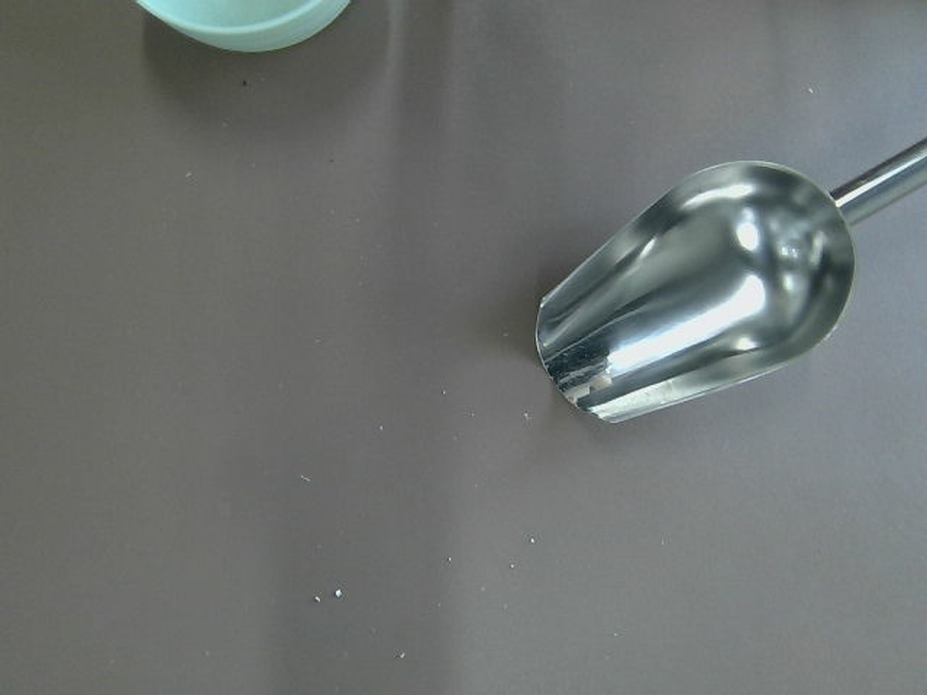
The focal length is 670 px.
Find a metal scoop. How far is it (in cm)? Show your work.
Pixel: (729, 278)
Edge pixels: (706, 169), (775, 367)
Span in the image = √((775 − 706)² + (367 − 169)²) = 210 px
True span ≈ 9.8 cm
Distance from the camera = focal length × true span / span in the image = 670 × 9.8 / 210 = 31.3 cm
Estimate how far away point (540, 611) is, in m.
0.337
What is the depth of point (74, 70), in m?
0.369
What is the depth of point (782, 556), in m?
0.334
